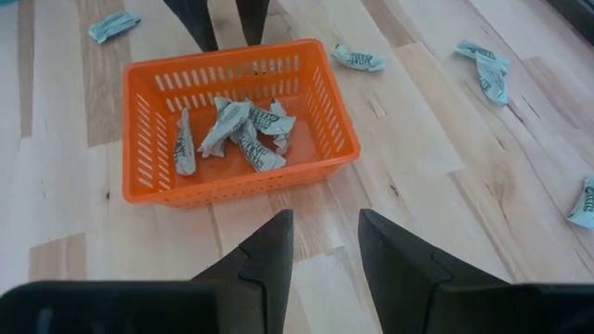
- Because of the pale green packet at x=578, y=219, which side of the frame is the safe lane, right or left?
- Left
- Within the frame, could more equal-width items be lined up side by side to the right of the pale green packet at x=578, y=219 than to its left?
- No
